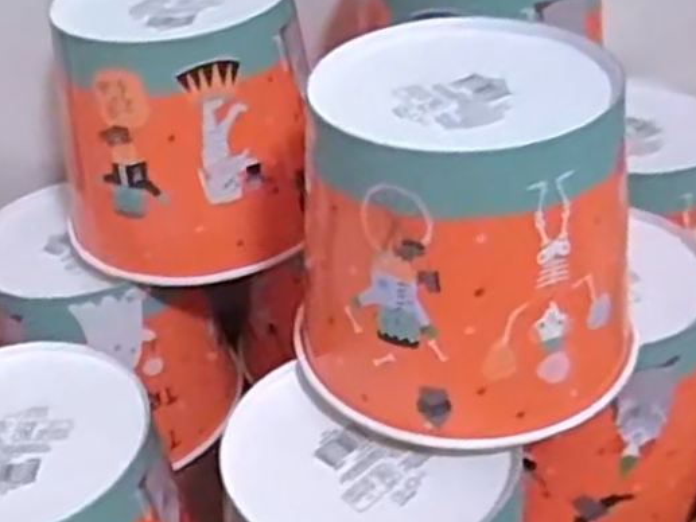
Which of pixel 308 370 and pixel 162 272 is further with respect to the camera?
pixel 162 272

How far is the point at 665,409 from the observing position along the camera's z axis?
51.2 centimetres

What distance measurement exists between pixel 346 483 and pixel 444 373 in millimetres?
67

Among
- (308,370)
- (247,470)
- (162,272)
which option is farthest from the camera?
(162,272)

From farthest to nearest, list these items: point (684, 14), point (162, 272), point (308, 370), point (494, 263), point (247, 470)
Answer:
point (684, 14) → point (162, 272) → point (308, 370) → point (247, 470) → point (494, 263)

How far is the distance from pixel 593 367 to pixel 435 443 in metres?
0.07

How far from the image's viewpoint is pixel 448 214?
38.4 cm

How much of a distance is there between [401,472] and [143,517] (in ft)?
0.39

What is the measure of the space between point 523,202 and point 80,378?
0.25m

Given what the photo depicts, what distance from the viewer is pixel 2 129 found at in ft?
2.44

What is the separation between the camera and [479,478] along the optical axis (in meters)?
0.43

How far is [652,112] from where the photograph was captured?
2.278ft

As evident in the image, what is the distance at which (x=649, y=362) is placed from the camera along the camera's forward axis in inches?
19.70

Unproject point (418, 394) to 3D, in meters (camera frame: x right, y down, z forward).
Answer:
(0.030, 0.057, 0.430)

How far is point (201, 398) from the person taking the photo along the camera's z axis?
0.62m

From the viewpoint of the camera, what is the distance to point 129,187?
0.52 m

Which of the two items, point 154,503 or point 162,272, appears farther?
point 162,272

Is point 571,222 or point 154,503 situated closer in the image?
point 571,222

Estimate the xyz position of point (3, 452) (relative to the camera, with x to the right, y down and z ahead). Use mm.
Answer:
(-162, 90, 463)

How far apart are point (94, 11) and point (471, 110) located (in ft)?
0.76

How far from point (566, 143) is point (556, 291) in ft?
0.20

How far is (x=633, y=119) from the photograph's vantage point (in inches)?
27.17

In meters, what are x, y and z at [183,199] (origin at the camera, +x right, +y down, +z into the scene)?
(-0.086, -0.032, 0.522)
